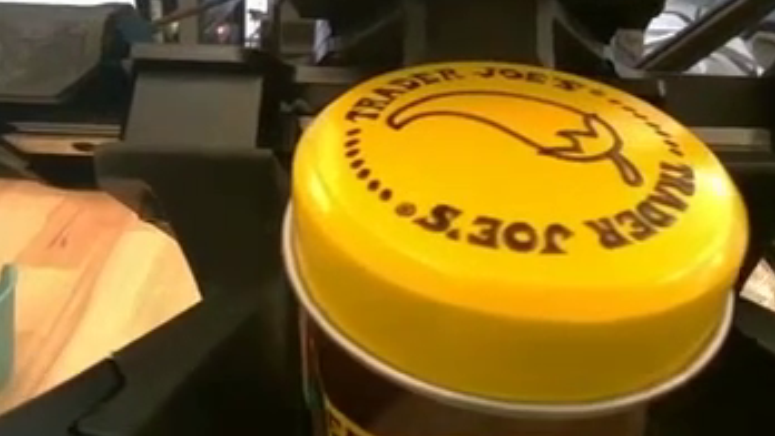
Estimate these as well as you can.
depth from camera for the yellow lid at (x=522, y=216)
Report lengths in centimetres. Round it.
7 cm
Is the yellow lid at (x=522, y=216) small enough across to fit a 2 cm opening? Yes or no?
no
